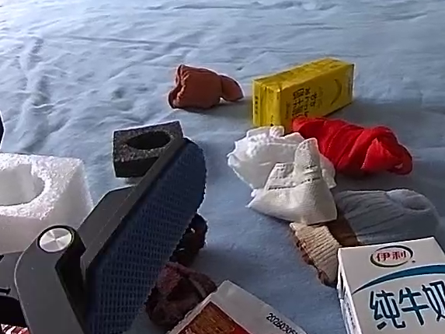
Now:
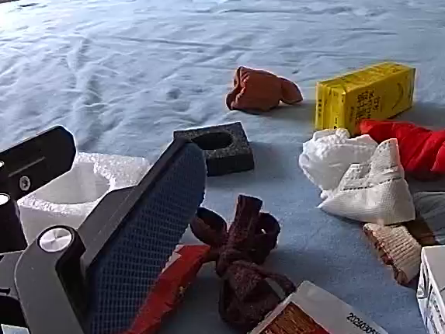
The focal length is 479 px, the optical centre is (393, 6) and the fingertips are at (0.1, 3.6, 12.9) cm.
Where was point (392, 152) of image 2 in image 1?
[312, 152]
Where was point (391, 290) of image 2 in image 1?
[315, 290]
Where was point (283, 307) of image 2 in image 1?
[202, 307]
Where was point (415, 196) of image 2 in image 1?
[337, 195]
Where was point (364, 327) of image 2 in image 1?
[284, 327]
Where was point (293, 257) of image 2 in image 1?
[221, 256]
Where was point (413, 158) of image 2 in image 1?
[343, 156]
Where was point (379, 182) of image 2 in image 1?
[300, 181]
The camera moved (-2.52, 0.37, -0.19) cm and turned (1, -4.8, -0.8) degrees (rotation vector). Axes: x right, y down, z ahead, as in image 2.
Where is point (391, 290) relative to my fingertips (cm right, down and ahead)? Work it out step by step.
In image 1: (315, 290)
Lens distortion: too large to triangulate
Depth by eye: about 22.9 cm
Right of the camera: about -0.1 cm
Down from the camera: about 15.5 cm
From the fingertips = (right, down, depth) - fingertips = (-0.1, 15.5, 22.9) - (0.1, 3.6, 12.9) = (-0.2, 11.9, 10.0) cm
Is that point where the fingertips would close? no
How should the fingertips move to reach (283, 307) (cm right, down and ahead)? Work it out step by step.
In image 1: (202, 307)
Lens distortion: too large to triangulate
Depth by eye: about 18.3 cm
Right of the camera: about -5.1 cm
Down from the camera: about 13.8 cm
From the fingertips = (right, down, depth) - fingertips = (-5.1, 13.8, 18.3) - (0.1, 3.6, 12.9) = (-5.2, 10.2, 5.4) cm
Is that point where the fingertips would close? no
